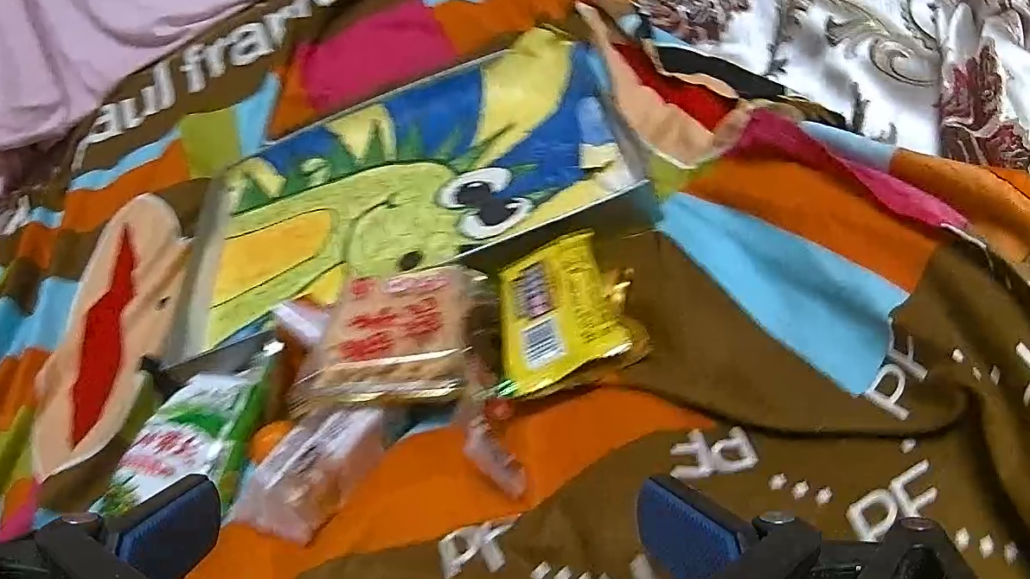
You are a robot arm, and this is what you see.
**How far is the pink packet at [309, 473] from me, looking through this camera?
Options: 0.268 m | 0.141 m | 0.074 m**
0.268 m

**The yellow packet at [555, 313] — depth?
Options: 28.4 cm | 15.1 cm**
28.4 cm

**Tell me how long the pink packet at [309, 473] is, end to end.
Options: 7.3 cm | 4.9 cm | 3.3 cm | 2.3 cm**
7.3 cm

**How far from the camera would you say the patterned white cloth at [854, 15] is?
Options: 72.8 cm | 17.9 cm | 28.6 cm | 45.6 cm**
28.6 cm

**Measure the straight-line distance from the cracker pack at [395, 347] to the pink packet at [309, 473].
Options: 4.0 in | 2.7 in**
2.7 in

